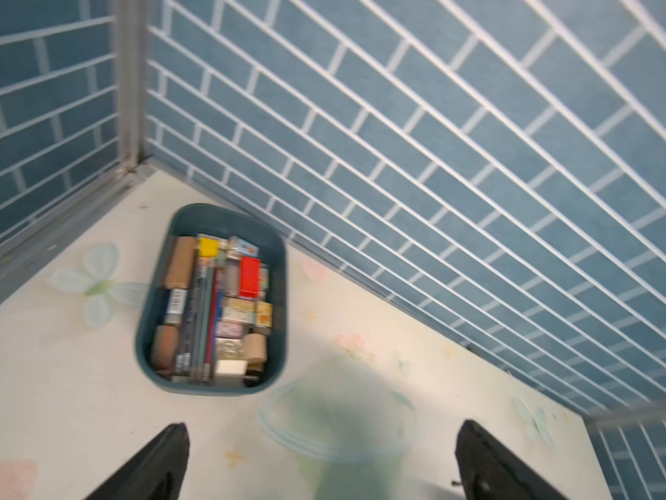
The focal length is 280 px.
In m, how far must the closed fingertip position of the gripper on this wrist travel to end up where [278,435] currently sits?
0.302

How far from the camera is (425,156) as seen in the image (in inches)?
16.33

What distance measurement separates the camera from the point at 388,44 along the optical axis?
13.39 inches

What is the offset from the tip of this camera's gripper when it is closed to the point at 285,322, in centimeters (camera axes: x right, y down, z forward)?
(-5.9, 3.4, 26.9)

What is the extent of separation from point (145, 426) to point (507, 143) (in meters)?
0.525

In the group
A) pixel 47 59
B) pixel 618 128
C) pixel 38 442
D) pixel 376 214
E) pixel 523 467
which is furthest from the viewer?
pixel 376 214

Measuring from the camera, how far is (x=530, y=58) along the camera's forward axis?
1.063ft

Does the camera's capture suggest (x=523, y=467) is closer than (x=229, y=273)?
Yes

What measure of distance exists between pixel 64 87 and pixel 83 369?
31.5 cm

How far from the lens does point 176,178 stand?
505 mm

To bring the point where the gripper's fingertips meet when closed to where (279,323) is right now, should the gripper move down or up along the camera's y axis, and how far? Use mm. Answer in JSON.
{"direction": "down", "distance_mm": 39}

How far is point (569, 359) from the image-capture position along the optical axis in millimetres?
623

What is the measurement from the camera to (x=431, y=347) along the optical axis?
0.579 meters

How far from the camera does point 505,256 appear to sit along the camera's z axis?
1.608 ft

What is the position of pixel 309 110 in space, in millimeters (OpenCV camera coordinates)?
(-35, -185, 410)

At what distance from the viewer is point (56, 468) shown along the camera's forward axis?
0.229 m

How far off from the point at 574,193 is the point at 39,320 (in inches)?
26.41

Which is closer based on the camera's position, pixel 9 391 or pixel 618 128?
pixel 9 391

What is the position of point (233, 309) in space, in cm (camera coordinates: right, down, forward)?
(-13.8, 7.8, 37.5)

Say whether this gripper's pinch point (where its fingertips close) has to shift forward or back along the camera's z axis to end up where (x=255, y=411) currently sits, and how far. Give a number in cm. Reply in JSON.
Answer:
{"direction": "forward", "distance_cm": 24.7}

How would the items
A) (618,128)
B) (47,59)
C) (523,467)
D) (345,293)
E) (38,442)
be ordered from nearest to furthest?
(523,467) < (38,442) < (47,59) < (618,128) < (345,293)

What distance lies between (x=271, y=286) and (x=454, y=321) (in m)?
0.424

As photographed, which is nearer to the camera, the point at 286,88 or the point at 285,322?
the point at 285,322

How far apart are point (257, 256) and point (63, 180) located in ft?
0.948

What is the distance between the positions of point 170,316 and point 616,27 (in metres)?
0.553

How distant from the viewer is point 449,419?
0.495 meters

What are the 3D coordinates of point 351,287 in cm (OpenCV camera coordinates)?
(3.6, 7.2, 55.5)
